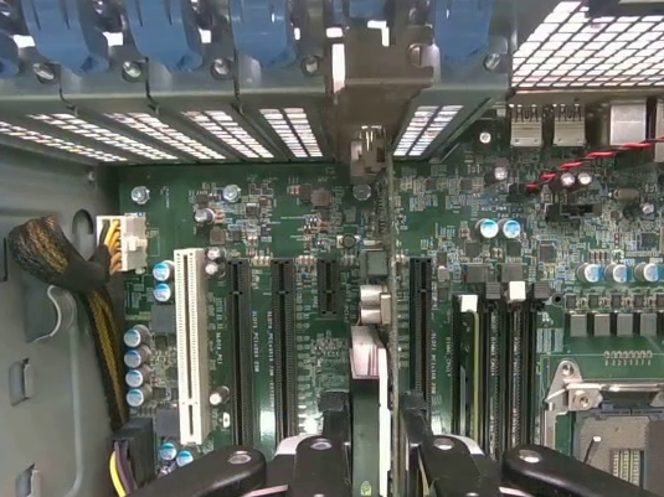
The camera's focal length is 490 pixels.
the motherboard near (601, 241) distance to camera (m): 0.214
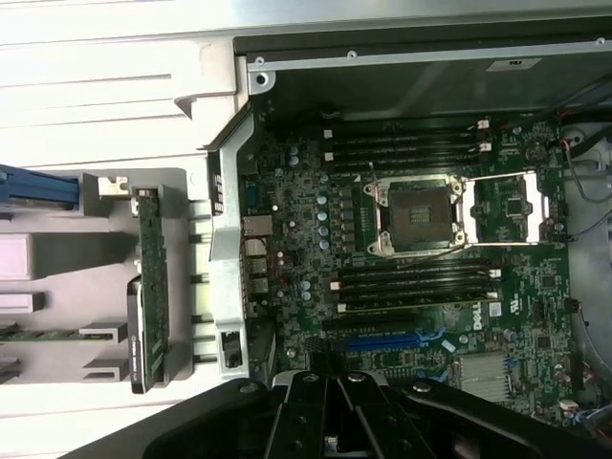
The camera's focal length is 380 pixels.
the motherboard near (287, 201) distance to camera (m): 0.352
